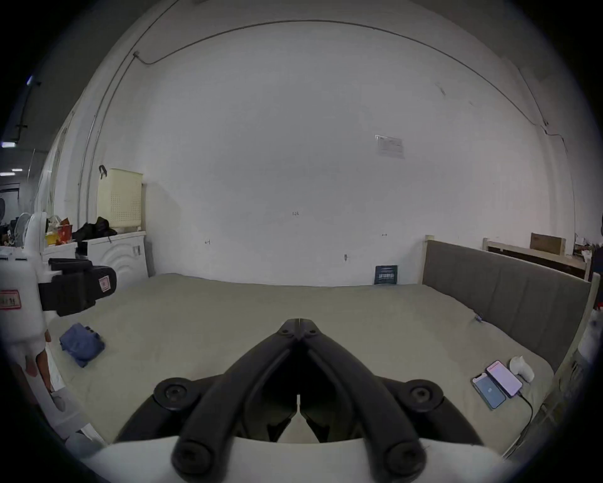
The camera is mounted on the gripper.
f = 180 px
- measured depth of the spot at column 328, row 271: 1185 mm
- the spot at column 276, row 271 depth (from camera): 1194 mm
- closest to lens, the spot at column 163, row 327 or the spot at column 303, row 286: the spot at column 163, row 327
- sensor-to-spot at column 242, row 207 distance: 1155 mm
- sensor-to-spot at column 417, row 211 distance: 1118 mm
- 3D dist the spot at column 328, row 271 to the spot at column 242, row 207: 730 mm
